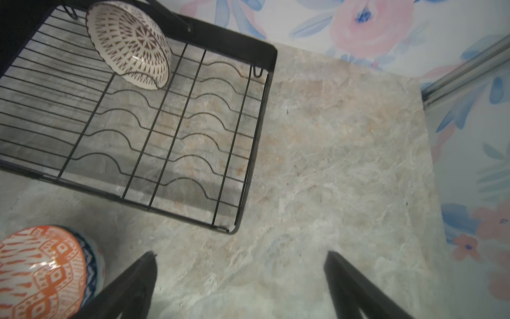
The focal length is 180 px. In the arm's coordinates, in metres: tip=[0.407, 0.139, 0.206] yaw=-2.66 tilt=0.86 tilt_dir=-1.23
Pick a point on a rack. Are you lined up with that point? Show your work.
Rack: pixel (158, 151)
Going straight down, the gripper lands at: (224, 245)
Error right in the image ≈ -0.114 m
Error up in the image ≈ 0.133 m
Image right, in the arm's axes = (cos(yaw), sin(yaw)) = (cos(-2.66), sin(-2.66)) = (-0.886, -0.463)
Image up, in the arm's axes = (-sin(yaw), cos(yaw)) = (0.463, -0.886)
Move = error right × image right + error up × image up = -0.114 × (-0.886, -0.463) + 0.133 × (0.463, -0.886) = (0.163, -0.065) m
Target = tip + move = (0.407, 0.139) + (0.163, -0.065) = (0.570, 0.074) m
Distance to move = √(0.163² + (-0.065)²) = 0.175 m
Lined up (within 0.02 m)? 0.175 ≥ 0.02, so no
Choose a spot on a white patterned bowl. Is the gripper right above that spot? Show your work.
White patterned bowl: pixel (126, 36)
Going straight down, the gripper lands at: (224, 245)
Error right in the image ≈ -0.166 m
Error up in the image ≈ 0.275 m
Image right, in the arm's axes = (cos(yaw), sin(yaw)) = (cos(-2.66), sin(-2.66)) = (-0.886, -0.463)
Image up, in the arm's axes = (-sin(yaw), cos(yaw)) = (0.463, -0.886)
Move = error right × image right + error up × image up = -0.166 × (-0.886, -0.463) + 0.275 × (0.463, -0.886) = (0.274, -0.167) m
Target = tip + move = (0.407, 0.139) + (0.274, -0.167) = (0.681, -0.028) m
Distance to move = √(0.274² + (-0.167)²) = 0.321 m
Lined up (within 0.02 m)? 0.321 ≥ 0.02, so no
